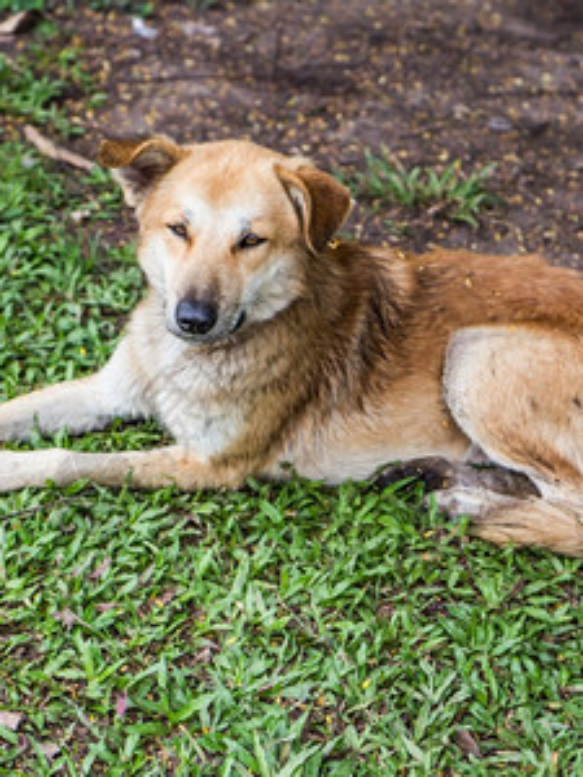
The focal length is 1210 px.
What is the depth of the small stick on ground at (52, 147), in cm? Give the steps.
Edges: (22, 128), (91, 170)
Actual size ~ 44.4 cm
Size in pixels = sqrt((91 - 22)**2 + (170 - 128)**2) = 81 px
Distance = focal length * actual size / size in pixels = 1210 * 44.4 / 81 = 663.3 cm
